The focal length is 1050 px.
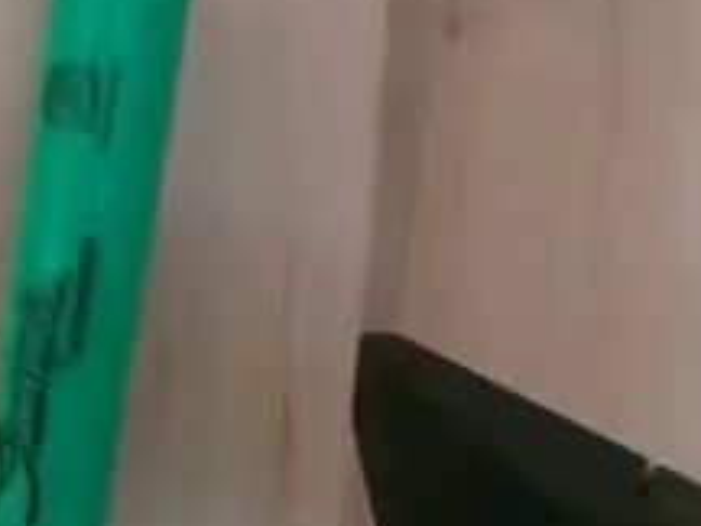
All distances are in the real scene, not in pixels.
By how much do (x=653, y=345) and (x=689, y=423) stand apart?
12 mm

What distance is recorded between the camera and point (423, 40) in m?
0.15

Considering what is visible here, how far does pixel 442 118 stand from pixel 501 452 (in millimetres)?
81

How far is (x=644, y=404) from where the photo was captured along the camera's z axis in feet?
0.54

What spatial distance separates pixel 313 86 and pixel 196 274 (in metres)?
0.03

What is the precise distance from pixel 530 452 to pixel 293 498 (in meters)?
0.07

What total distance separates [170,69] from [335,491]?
0.06 metres

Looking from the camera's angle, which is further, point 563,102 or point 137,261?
point 563,102

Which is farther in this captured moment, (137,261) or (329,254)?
(329,254)

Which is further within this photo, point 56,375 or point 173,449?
point 173,449

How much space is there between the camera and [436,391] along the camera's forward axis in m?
0.09

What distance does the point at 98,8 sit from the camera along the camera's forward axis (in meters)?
0.12

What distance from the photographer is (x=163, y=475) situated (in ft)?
0.47

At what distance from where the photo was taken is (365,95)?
0.495 feet

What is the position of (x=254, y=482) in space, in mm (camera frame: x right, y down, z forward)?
(-14, 30, 147)

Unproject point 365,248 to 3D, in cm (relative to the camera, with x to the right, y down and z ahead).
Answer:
(0.1, -0.2, 15.1)

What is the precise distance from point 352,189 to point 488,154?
2.1 cm

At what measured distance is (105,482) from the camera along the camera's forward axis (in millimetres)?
126

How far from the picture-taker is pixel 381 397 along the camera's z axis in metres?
0.10

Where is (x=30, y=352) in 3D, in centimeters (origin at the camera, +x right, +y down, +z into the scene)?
(-3.7, 1.1, 11.9)

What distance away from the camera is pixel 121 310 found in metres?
0.12
